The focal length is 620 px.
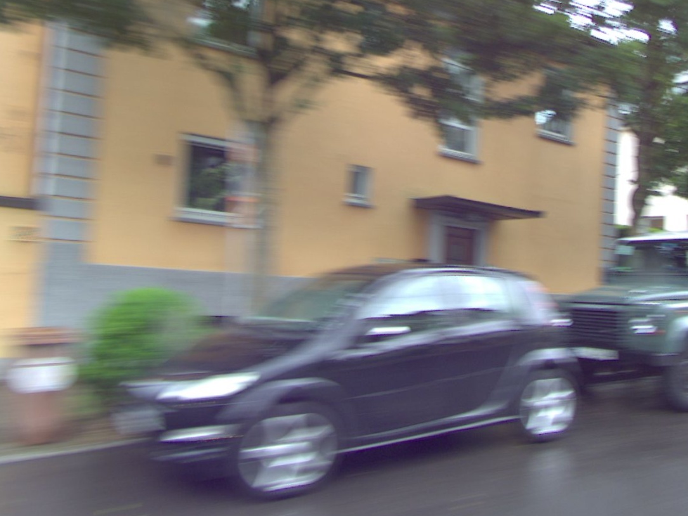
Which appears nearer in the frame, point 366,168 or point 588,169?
point 366,168

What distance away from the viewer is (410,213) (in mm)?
12334

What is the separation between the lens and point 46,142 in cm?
890

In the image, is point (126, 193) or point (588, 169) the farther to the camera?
point (588, 169)

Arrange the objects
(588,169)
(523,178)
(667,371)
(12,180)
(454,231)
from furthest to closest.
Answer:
(588,169) > (523,178) > (454,231) > (12,180) > (667,371)

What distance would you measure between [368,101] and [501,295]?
7.07 m

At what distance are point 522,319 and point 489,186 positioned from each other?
8.75 meters

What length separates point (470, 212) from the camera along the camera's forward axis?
1247 cm

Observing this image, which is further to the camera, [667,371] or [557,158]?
[557,158]

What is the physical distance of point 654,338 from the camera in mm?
6405

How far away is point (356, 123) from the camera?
458 inches

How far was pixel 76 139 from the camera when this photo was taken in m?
9.07

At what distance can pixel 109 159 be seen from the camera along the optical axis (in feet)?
30.8

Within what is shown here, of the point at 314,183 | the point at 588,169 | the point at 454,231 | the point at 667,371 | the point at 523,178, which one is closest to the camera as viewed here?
the point at 667,371

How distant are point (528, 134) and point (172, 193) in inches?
327

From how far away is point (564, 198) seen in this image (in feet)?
48.8

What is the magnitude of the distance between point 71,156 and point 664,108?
436 inches

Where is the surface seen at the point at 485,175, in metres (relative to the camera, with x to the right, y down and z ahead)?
(3.05, -1.73, 13.40)

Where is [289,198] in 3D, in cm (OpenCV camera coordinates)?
(-95, -100, 1094)

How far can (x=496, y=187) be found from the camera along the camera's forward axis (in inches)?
538

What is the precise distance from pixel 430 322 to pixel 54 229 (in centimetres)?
616

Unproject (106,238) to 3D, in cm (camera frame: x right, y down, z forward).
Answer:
(-353, -29, 937)

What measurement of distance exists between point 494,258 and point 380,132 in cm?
387
